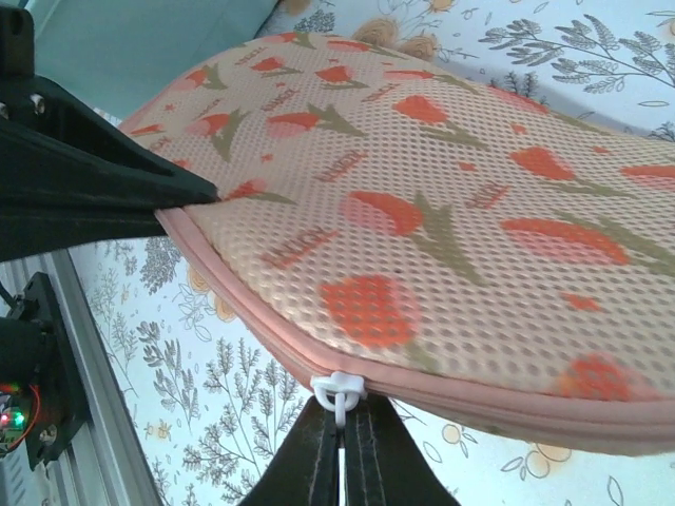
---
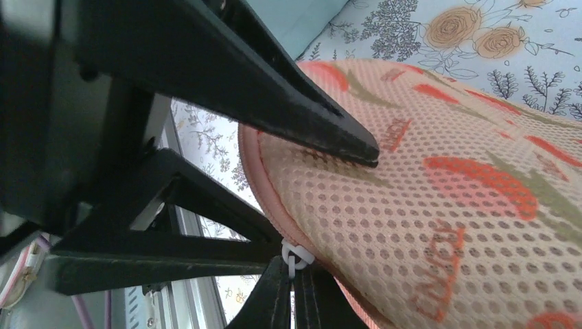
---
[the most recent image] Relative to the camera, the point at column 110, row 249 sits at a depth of 8.7 centimetres.
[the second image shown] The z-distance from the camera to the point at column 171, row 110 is 50.9 centimetres.
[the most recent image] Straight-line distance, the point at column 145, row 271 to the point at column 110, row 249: 1.3 centimetres.
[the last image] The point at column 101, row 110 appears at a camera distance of 7.5 centimetres.
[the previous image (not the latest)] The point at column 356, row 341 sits 9.0 centimetres from the camera.
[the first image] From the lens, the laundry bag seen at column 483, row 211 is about 13.5 centimetres away.
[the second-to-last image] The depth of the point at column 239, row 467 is 26.1 centimetres.
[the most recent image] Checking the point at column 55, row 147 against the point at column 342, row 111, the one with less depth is the point at column 55, row 147.
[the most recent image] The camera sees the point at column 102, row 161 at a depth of 9.9 centimetres.
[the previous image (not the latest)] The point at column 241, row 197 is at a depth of 14.4 centimetres.
